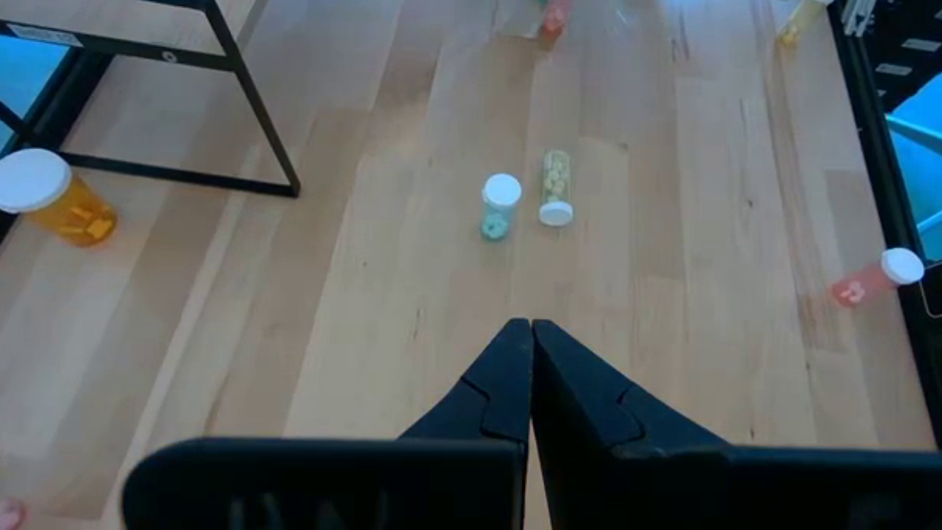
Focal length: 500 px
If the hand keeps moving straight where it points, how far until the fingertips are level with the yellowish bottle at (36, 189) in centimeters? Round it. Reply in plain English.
The yellowish bottle at (36, 189): 22 cm.
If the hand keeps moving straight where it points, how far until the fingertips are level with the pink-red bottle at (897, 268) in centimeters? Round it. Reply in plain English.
The pink-red bottle at (897, 268): 24 cm.
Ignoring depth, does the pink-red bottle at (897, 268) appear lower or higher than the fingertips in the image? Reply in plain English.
The pink-red bottle at (897, 268) is higher in the image.
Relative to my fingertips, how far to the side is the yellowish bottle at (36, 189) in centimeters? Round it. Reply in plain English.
30 cm to the left or so.
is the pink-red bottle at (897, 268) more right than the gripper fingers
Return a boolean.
True
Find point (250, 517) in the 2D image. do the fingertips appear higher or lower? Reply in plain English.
The fingertips are higher in the 2D image.
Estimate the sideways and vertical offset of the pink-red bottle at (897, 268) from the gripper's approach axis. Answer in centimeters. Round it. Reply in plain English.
Move the gripper 29 cm to the right and 8 cm down.
